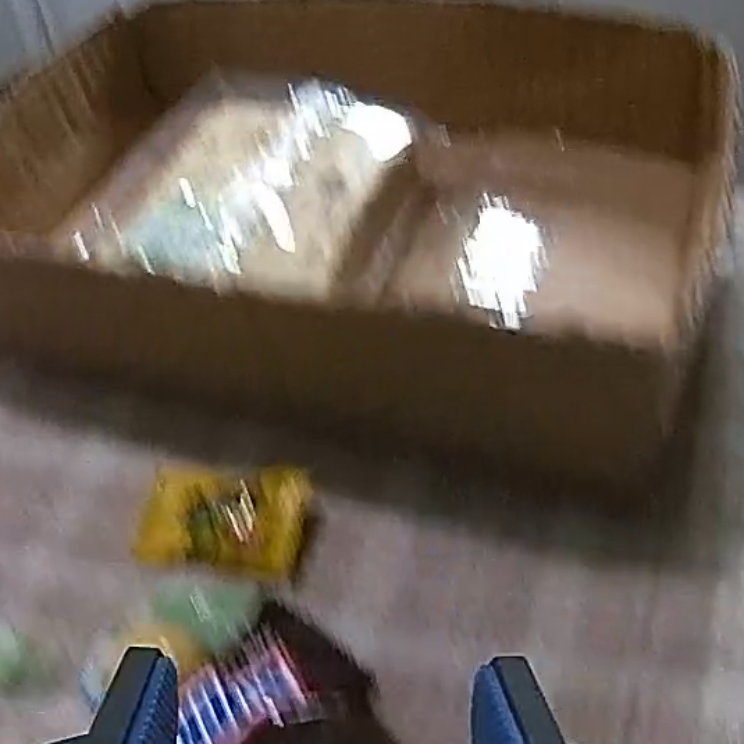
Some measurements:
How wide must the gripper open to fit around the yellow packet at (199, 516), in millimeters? It's about 26 mm across.
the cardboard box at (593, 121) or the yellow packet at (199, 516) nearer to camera The yellow packet.
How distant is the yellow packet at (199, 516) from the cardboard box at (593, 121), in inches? About 8.3 in.
